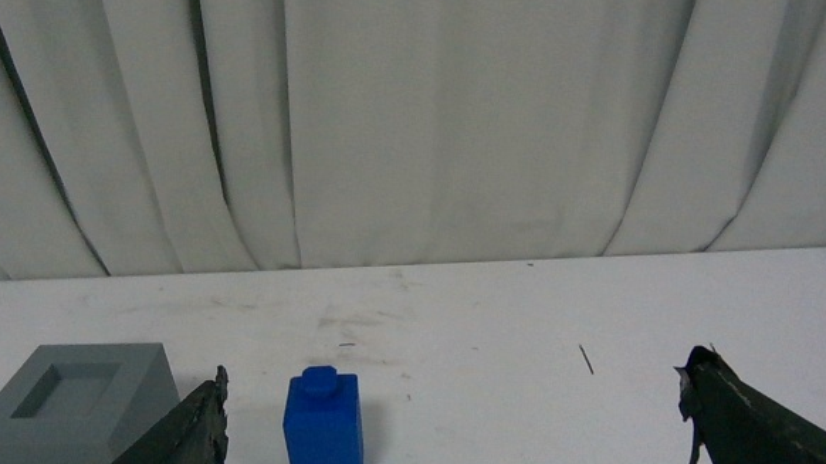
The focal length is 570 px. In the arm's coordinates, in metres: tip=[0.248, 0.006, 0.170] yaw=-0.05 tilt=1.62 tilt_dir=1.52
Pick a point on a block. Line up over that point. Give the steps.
Block: pixel (78, 402)
Going straight down, the gripper lands: below the picture
Error right in the picture ≈ -0.216 m
Error up in the picture ≈ 0.202 m
Picture right, in the arm's axes = (cos(yaw), sin(yaw)) = (cos(-0.05), sin(-0.05)) = (0.999, -0.050)
Picture up, in the arm's axes = (-sin(yaw), cos(yaw)) = (0.050, 0.999)
Move = error right × picture right + error up × picture up = -0.216 × (0.999, -0.050) + 0.202 × (0.050, 0.999) = (-0.206, 0.213) m
Target = tip + move = (0.248, 0.006) + (-0.206, 0.213) = (0.042, 0.219) m
Length of the move = √((-0.206)² + 0.213²) = 0.296 m
Already lined up (within 0.02 m)? 0.296 ≥ 0.02, so no
